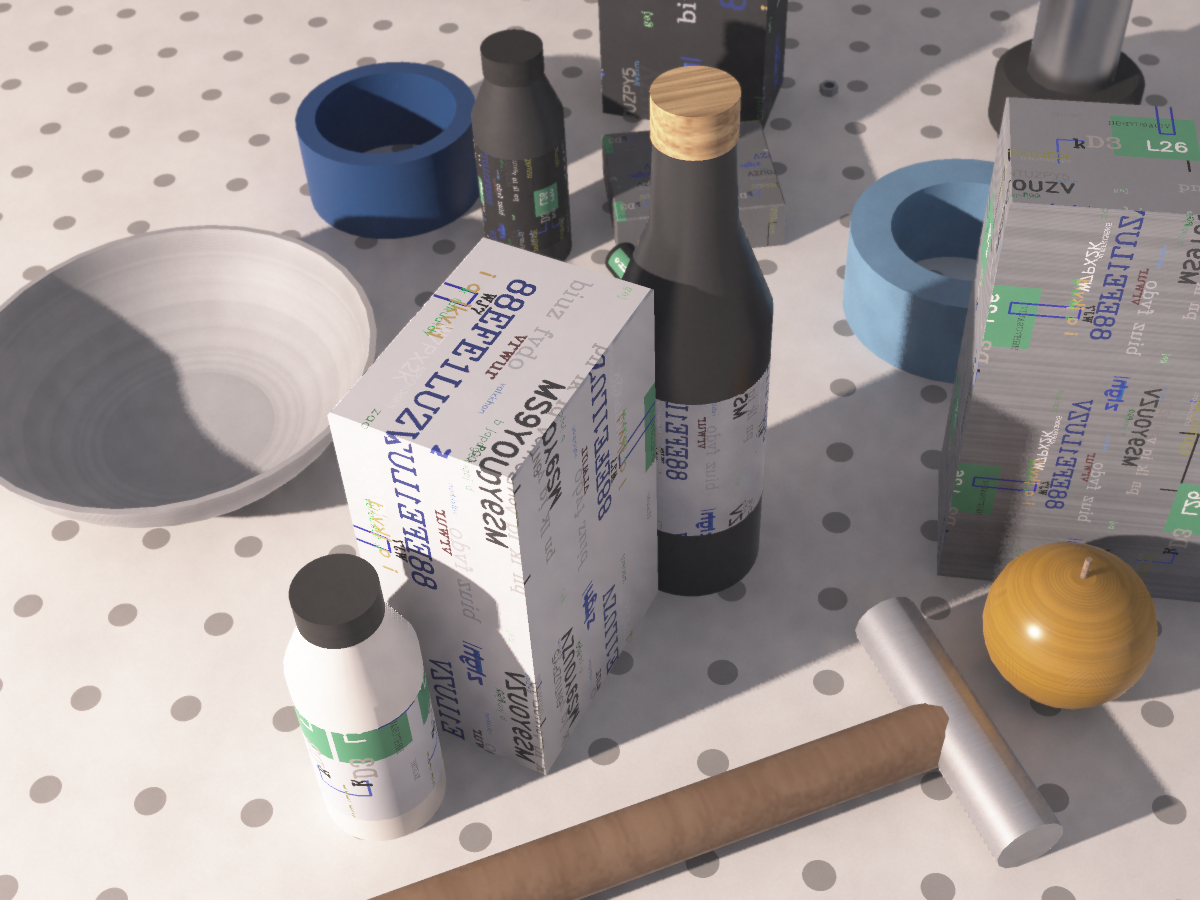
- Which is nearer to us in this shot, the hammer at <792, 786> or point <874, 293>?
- the hammer at <792, 786>
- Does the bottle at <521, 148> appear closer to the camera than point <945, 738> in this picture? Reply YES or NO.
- NO
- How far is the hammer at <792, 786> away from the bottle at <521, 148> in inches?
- approximately 13.5 inches
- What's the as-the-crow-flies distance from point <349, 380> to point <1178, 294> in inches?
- approximately 14.4 inches
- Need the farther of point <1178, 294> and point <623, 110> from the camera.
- point <623, 110>
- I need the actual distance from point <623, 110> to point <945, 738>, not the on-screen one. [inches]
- approximately 18.0 inches
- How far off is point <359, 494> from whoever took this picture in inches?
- approximately 20.4 inches
